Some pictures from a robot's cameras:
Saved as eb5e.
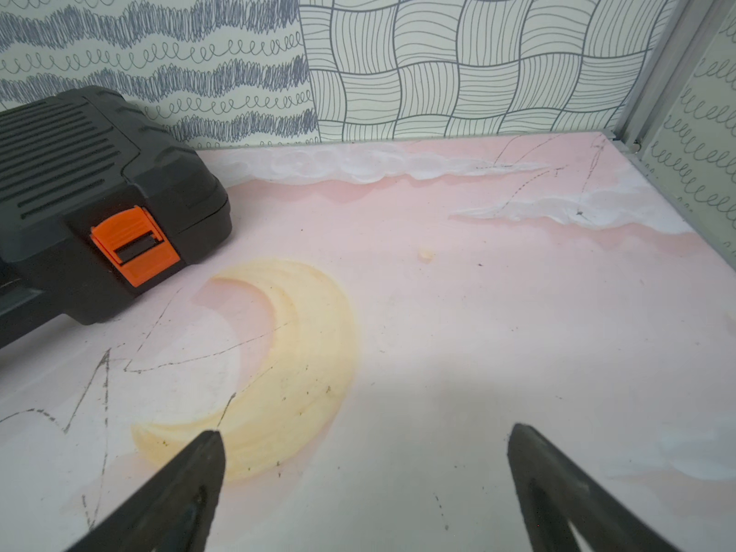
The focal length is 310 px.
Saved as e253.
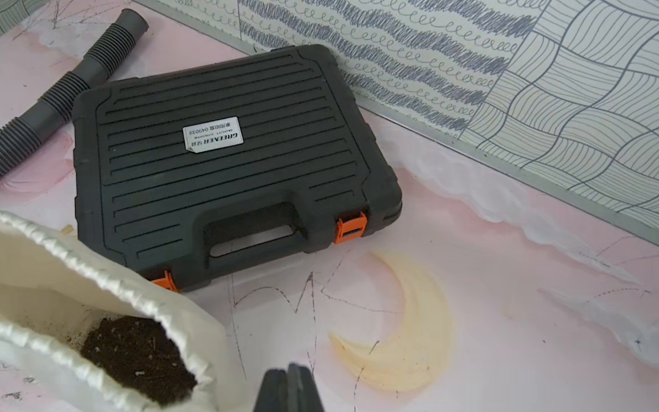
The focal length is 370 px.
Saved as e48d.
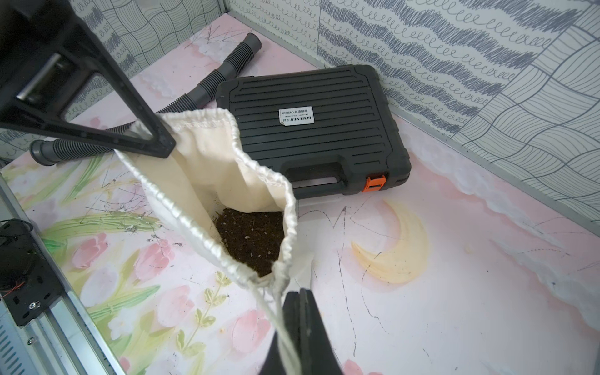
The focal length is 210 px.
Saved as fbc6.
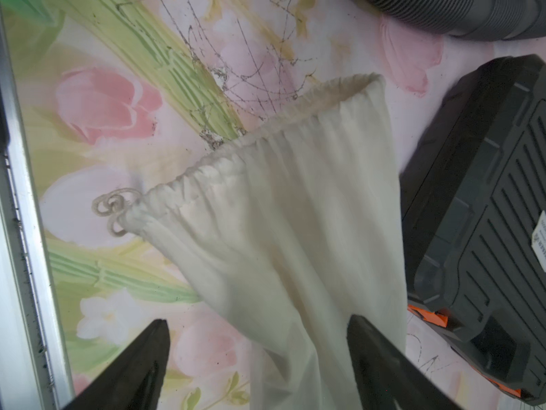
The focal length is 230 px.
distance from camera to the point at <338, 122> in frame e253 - 18.9 inches
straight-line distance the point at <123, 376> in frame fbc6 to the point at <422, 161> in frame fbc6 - 12.1 inches
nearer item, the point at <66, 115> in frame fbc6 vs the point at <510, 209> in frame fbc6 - the point at <66, 115> in frame fbc6
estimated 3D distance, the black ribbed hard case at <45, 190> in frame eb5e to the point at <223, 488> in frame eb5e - 8.4 inches
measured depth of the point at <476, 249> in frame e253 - 20.4 inches
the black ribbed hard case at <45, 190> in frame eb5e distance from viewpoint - 7.9 inches
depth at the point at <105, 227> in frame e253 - 14.6 inches
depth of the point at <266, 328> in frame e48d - 14.1 inches
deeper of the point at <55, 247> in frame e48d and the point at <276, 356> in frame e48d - the point at <55, 247> in frame e48d
